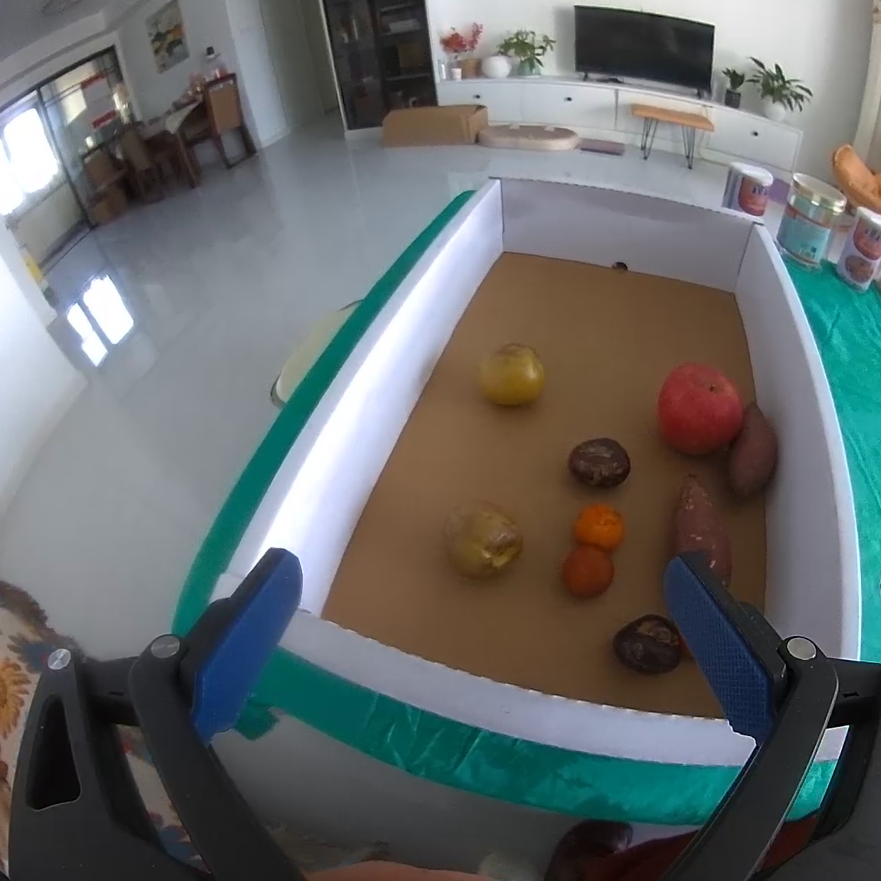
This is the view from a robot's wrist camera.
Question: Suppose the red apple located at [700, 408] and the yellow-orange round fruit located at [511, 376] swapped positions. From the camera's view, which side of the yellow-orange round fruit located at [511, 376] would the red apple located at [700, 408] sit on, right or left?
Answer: left

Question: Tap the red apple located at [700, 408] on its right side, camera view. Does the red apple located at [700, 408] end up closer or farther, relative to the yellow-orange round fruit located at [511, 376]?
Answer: closer

